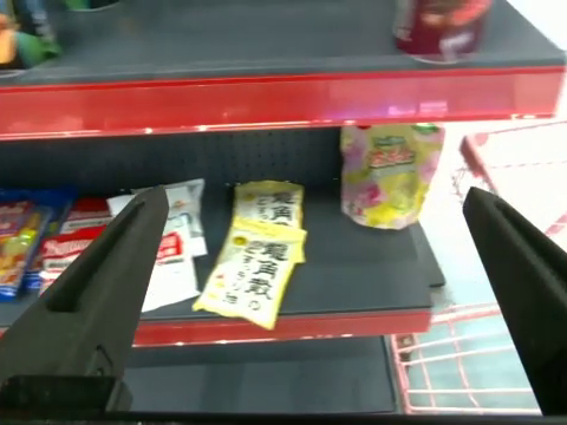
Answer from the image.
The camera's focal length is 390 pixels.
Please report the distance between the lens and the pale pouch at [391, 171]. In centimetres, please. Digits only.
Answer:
66.0
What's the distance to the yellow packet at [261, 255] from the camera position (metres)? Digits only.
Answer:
0.655
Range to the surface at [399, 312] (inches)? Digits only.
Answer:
24.2
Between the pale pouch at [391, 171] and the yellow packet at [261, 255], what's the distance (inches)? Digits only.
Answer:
10.3
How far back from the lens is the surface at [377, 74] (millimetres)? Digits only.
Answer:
293
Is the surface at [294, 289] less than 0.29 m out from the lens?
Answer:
no
